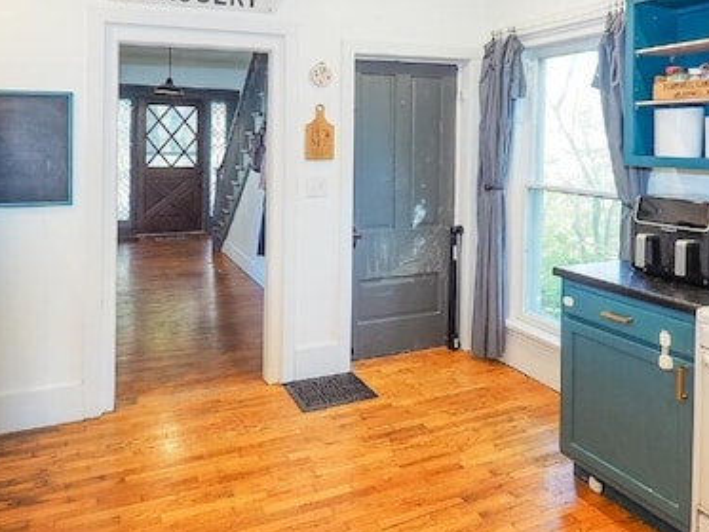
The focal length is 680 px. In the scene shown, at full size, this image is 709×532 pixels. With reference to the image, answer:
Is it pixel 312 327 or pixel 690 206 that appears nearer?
pixel 690 206

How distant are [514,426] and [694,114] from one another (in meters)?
1.77

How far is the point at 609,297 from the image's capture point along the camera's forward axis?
103 inches

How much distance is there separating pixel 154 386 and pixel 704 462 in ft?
10.2

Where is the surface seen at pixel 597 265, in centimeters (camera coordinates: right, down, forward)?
(110, 0, 300)

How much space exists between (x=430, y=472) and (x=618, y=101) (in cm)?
194

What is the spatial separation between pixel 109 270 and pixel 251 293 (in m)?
3.08

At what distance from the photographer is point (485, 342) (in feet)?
14.6

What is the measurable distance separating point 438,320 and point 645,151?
84.8 inches

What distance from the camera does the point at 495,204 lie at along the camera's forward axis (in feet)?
14.0

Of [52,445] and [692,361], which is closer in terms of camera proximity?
[692,361]

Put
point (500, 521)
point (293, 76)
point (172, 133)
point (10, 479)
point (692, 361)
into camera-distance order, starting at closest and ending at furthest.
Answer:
point (692, 361) → point (500, 521) → point (10, 479) → point (293, 76) → point (172, 133)

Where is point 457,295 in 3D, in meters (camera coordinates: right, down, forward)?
(0.72, 0.20, 4.73)

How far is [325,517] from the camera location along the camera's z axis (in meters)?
2.77

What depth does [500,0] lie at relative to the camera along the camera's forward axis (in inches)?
165

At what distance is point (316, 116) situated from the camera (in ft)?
13.3

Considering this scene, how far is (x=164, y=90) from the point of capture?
8906mm

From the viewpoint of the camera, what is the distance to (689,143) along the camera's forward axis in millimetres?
2703

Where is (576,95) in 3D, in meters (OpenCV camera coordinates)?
(1.31, -1.00, 3.85)

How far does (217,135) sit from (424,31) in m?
6.84

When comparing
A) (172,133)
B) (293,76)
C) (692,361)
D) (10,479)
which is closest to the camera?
(692,361)

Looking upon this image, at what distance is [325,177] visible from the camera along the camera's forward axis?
13.6 ft

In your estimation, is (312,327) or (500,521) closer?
(500,521)
